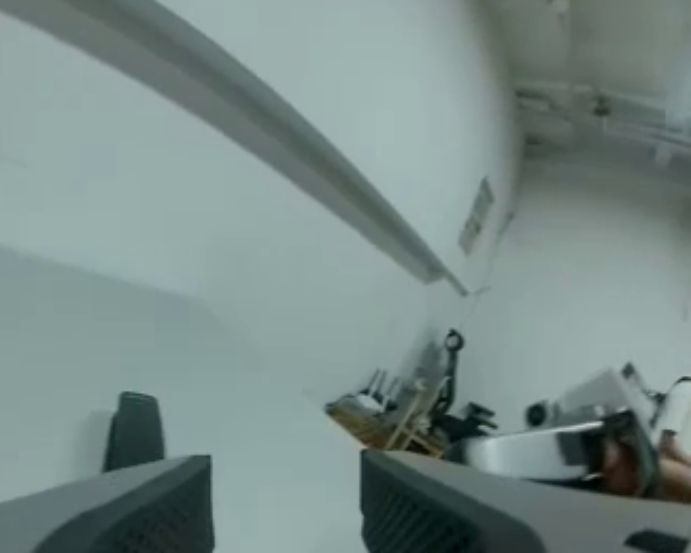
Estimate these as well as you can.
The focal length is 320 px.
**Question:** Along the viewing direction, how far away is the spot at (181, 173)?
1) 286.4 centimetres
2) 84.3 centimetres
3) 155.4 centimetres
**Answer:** 2

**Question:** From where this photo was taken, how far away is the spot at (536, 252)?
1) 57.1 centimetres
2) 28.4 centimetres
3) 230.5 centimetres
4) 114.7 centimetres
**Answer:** 3

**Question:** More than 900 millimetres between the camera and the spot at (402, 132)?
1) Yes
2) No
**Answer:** 1

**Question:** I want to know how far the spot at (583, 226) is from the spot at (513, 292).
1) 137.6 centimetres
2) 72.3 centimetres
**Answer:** 2

